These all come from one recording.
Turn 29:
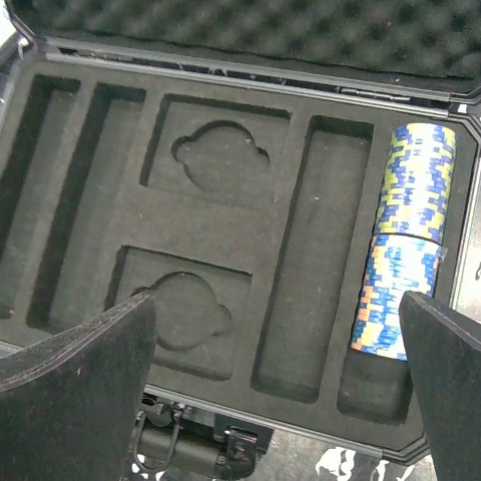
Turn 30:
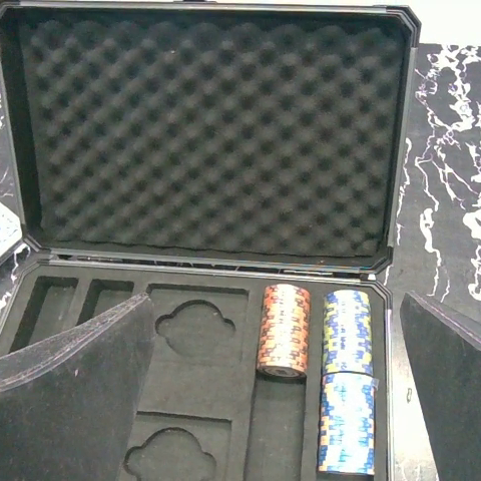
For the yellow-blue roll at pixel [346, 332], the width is 36 millimetres.
